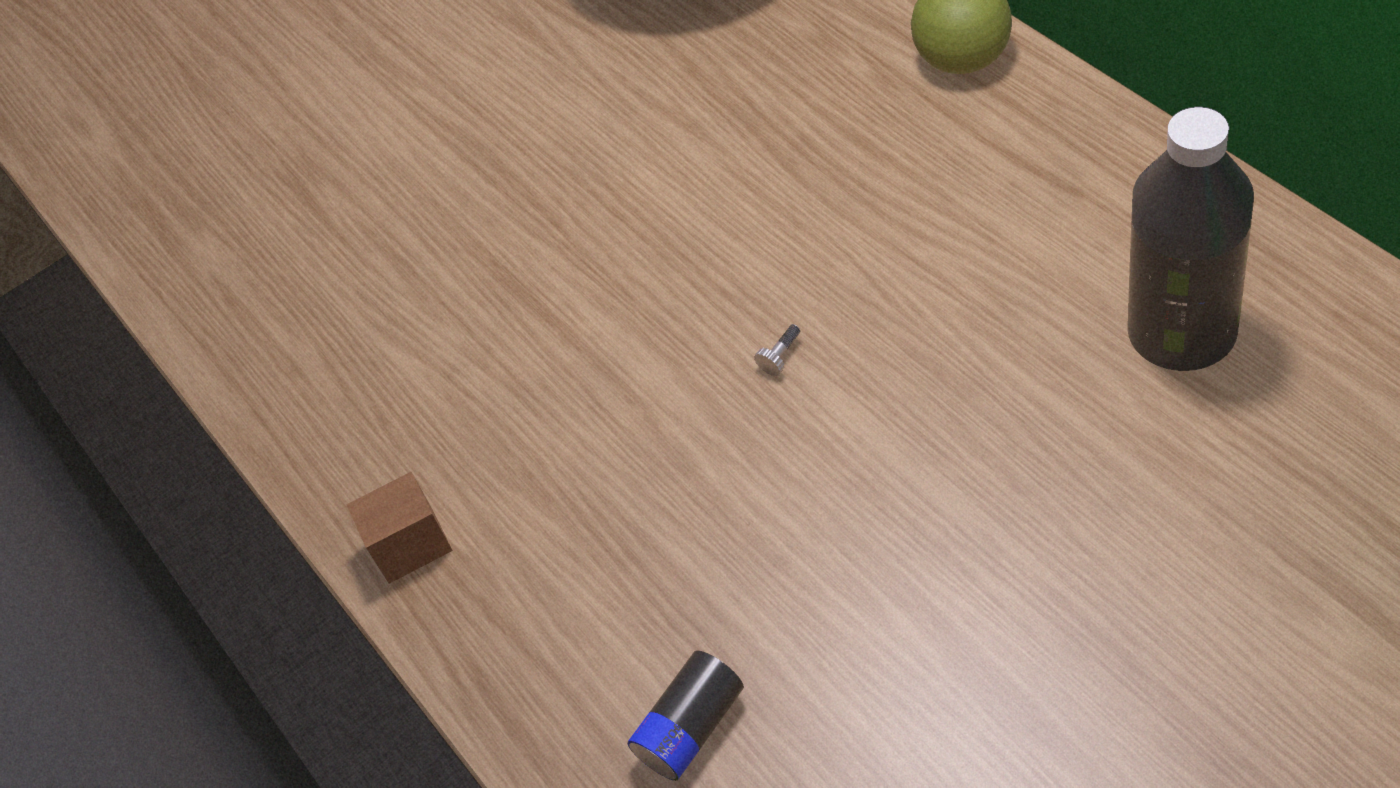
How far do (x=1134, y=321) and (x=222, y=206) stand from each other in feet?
2.102

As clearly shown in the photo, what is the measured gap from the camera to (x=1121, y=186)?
1091 millimetres

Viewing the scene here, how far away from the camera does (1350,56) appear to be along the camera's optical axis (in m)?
1.426

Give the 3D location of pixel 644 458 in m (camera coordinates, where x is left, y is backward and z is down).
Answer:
(0.033, -1.032, 0.039)

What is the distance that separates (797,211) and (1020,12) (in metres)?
0.764

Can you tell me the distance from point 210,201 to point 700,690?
22.24 inches

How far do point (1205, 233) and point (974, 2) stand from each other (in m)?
0.293

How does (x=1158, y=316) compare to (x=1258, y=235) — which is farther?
(x=1258, y=235)

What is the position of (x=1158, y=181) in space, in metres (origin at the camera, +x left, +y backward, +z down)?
(-0.242, -0.910, -0.112)

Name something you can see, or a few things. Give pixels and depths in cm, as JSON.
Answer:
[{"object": "battery", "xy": [685, 715], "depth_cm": 89.2}, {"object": "bottle", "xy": [1189, 247], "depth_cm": 91.4}]

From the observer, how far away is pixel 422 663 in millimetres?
975

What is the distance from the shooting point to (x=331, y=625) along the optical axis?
5.695ft

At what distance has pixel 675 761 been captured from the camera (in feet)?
2.903

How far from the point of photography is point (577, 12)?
1283 millimetres

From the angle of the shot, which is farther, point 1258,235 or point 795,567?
point 1258,235

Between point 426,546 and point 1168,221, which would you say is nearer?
point 1168,221

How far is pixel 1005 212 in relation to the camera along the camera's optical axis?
109.5 centimetres

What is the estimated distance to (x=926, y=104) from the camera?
1.164 meters
